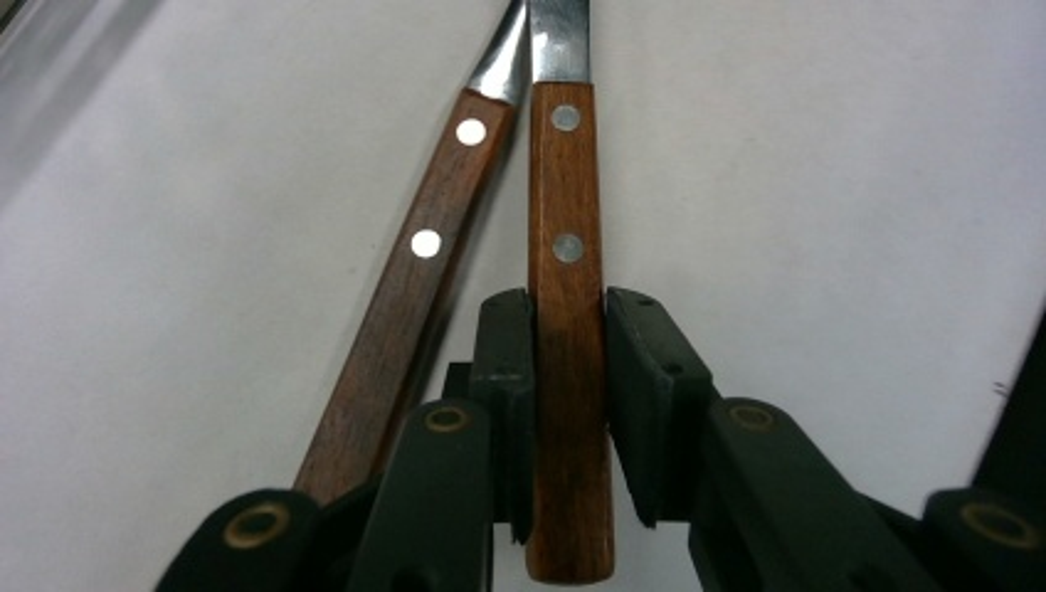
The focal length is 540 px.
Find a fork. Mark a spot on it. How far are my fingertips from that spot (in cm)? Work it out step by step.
Where the fingertips would meet: at (568, 332), depth ≈ 11.4 cm
Fork: at (425, 270), depth ≈ 11.2 cm
Forward = object depth - fingertip depth = 11.2 - 11.4 = -0.2 cm
Right of the fingertips ≈ -3.0 cm
Down from the fingertips ≈ -1.3 cm
Distance = √(forward² + right² + down²) = √((-0.2)² + (-3.0)² + (-1.3)²) = 3.3 cm
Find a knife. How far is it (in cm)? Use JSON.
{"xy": [568, 247], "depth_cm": 9.3}
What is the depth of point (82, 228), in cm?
12.1
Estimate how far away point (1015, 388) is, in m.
0.122
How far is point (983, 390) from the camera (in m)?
0.121
